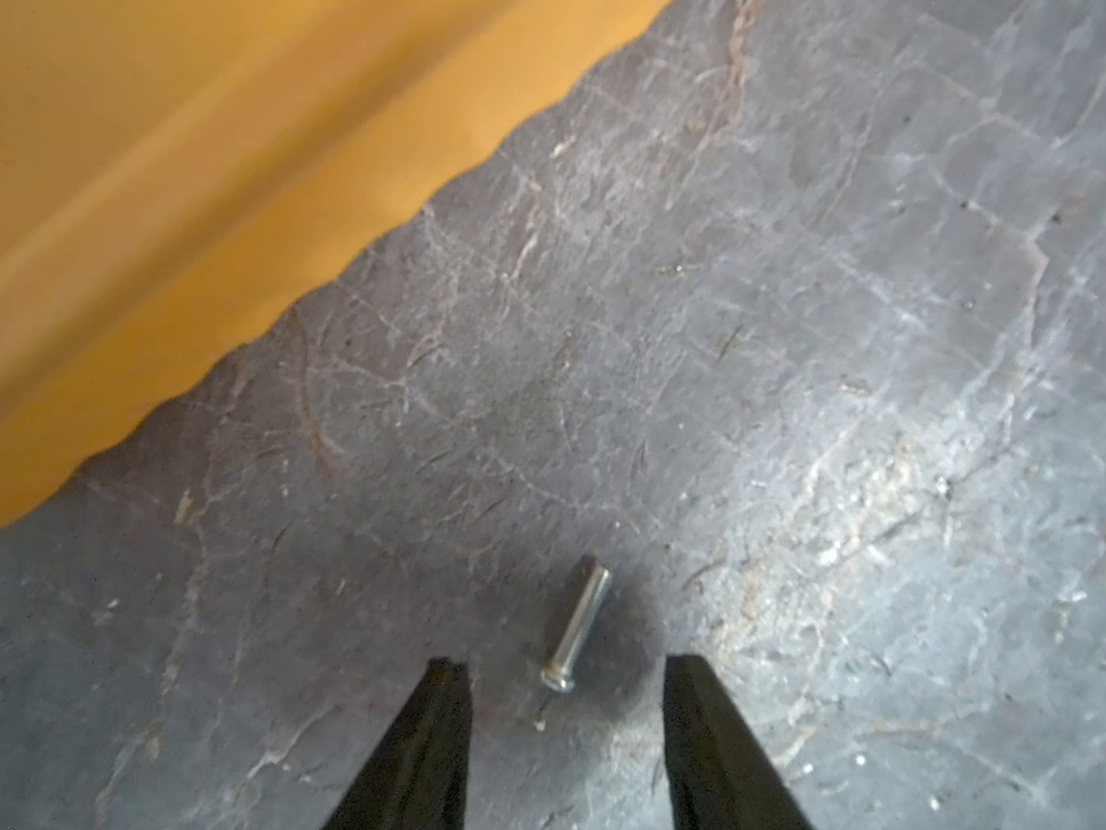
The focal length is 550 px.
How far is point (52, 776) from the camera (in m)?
0.11
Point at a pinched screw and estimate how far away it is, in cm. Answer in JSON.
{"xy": [559, 671], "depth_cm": 10.2}
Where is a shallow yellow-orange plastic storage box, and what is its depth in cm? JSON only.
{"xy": [132, 110], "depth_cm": 9.8}
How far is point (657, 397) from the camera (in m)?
0.10
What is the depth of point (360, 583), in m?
0.11
